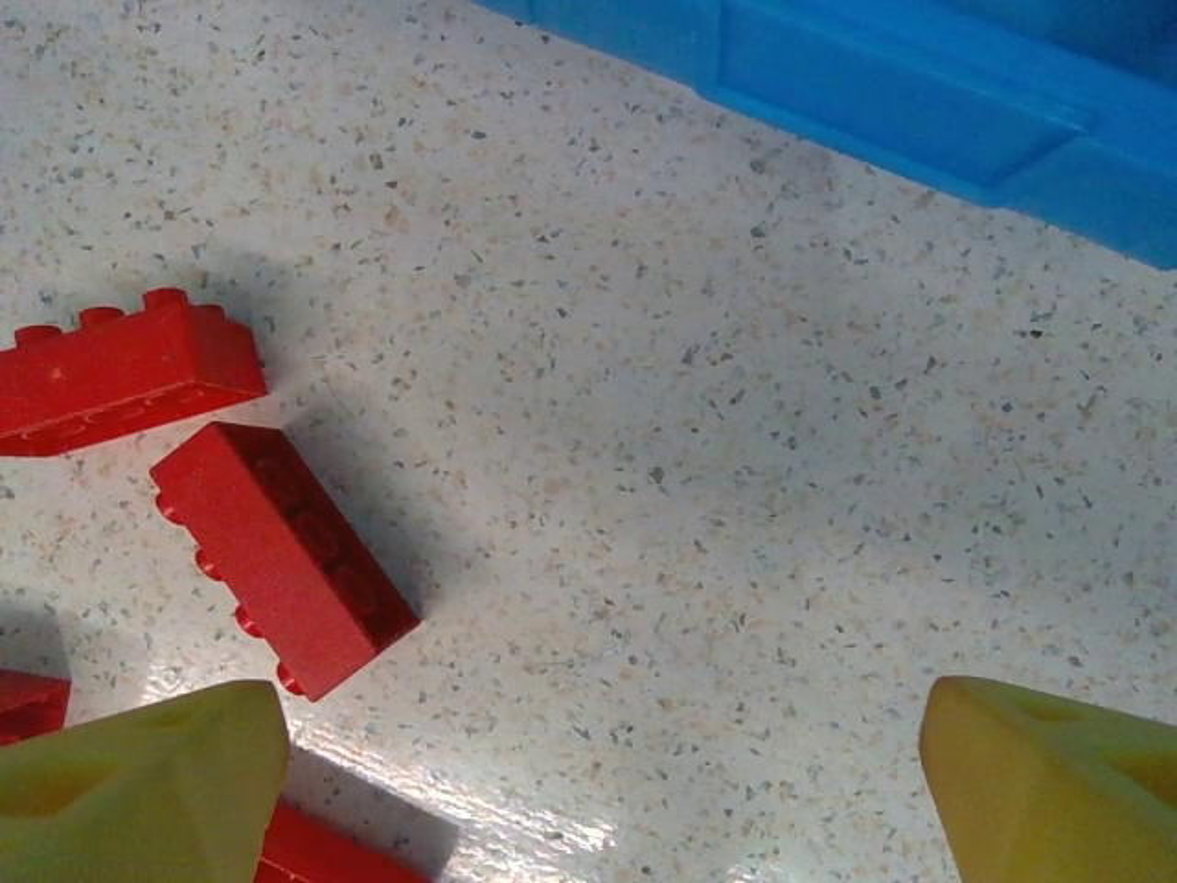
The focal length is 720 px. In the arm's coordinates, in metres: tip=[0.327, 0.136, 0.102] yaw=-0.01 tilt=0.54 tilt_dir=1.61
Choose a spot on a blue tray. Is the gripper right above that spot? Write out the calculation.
Blue tray: pixel (1023, 105)
Where the gripper would land: (610, 612)
Error right in the picture: about 0.076 m
Error up in the picture: about 0.098 m
Picture right, in the arm's axes = (cos(yaw), sin(yaw)) = (cos(-0.01), sin(-0.01)) = (1.000, -0.010)
Picture up, in the arm's axes = (-sin(yaw), cos(yaw)) = (0.010, 1.000)
Move = error right * picture right + error up * picture up = 0.076 * (1.000, -0.010) + 0.098 * (0.010, 1.000) = (0.077, 0.097) m
Goal = tip + move = (0.327, 0.136) + (0.077, 0.097) = (0.404, 0.233) m
Length of the move = sqrt(0.077^2 + 0.097^2) = 0.124 m
Lined up (within 0.02 m)? 0.124 >= 0.02, so no
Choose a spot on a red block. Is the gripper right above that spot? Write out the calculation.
Red block: pixel (124, 376)
Where the gripper would land: (610, 612)
Error right in the picture: about -0.108 m
Error up in the picture: about 0.057 m
Picture right, in the arm's axes = (cos(yaw), sin(yaw)) = (cos(-0.01), sin(-0.01)) = (1.000, -0.010)
Picture up, in the arm's axes = (-sin(yaw), cos(yaw)) = (0.010, 1.000)
Move = error right * picture right + error up * picture up = -0.108 * (1.000, -0.010) + 0.057 * (0.010, 1.000) = (-0.107, 0.058) m
Goal = tip + move = (0.327, 0.136) + (-0.107, 0.058) = (0.220, 0.194) m
Length of the move = sqrt((-0.107)^2 + 0.058^2) = 0.122 m
Lined up (within 0.02 m)? 0.122 >= 0.02, so no
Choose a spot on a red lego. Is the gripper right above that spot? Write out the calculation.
Red lego: pixel (304, 850)
Where the gripper would land: (610, 612)
Error right in the picture: about -0.072 m
Error up in the picture: about -0.054 m
Picture right, in the arm's axes = (cos(yaw), sin(yaw)) = (cos(-0.01), sin(-0.01)) = (1.000, -0.010)
Picture up, in the arm's axes = (-sin(yaw), cos(yaw)) = (0.010, 1.000)
Move = error right * picture right + error up * picture up = -0.072 * (1.000, -0.010) + (-0.054) * (0.010, 1.000) = (-0.073, -0.053) m
Goal = tip + move = (0.327, 0.136) + (-0.073, -0.053) = (0.254, 0.083) m
Length of the move = sqrt((-0.073)^2 + (-0.053)^2) = 0.090 m
Lined up (within 0.02 m)? 0.090 >= 0.02, so no
